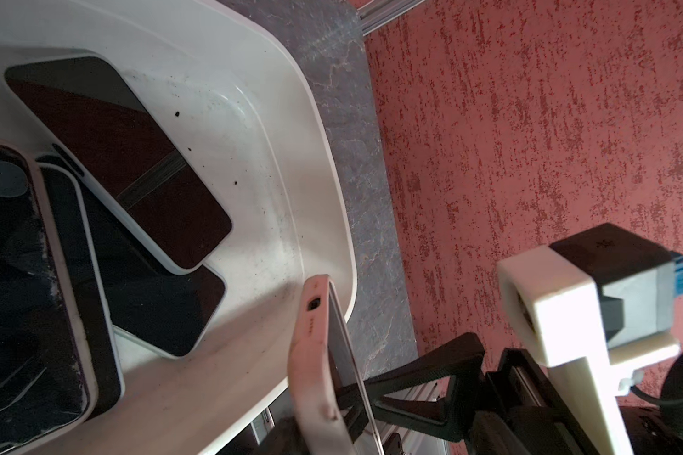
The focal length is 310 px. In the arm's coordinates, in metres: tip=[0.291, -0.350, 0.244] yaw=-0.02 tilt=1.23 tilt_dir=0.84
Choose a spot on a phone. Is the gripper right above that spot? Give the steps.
Phone: pixel (318, 363)
Where the gripper would land: (94, 399)
Offset right in the picture ≈ -0.020 m (as if seen from straight overhead; perspective puts the point's pixel right of the landing spot)
Offset up in the picture ≈ 0.018 m
Picture right, in the arm's axes = (cos(yaw), sin(yaw)) = (cos(-0.02), sin(-0.02)) = (1.000, -0.020)
Picture up, in the arm's axes = (-sin(yaw), cos(yaw)) = (0.020, 1.000)
Move = offset right × picture right + offset up × picture up = -0.020 × (1.000, -0.020) + 0.018 × (0.020, 1.000) = (-0.020, 0.018) m
Target = tip + move = (0.291, -0.350) + (-0.020, 0.018) = (0.271, -0.332) m
Length of the move = √((-0.020)² + 0.018²) = 0.027 m
Lined up (within 0.02 m)? 0.027 ≥ 0.02, so no
